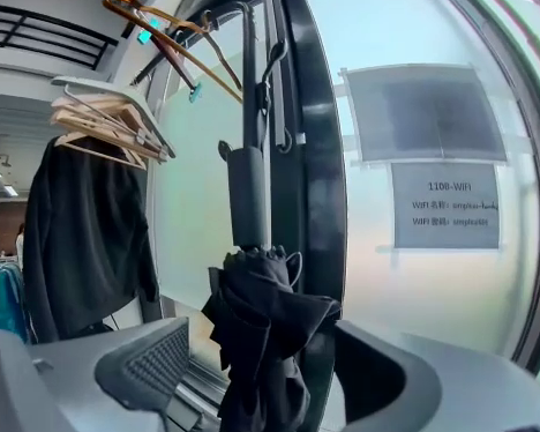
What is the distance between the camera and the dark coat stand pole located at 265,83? roughly 19.4cm
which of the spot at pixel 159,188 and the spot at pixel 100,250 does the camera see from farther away the spot at pixel 159,188
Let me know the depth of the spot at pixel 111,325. roughly 61.3cm
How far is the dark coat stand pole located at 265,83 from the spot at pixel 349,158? roughly 32.1cm
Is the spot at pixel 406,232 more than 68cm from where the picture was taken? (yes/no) no
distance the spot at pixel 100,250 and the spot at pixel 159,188 roughly 50.0cm
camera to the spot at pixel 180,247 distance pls roughly 77.4cm
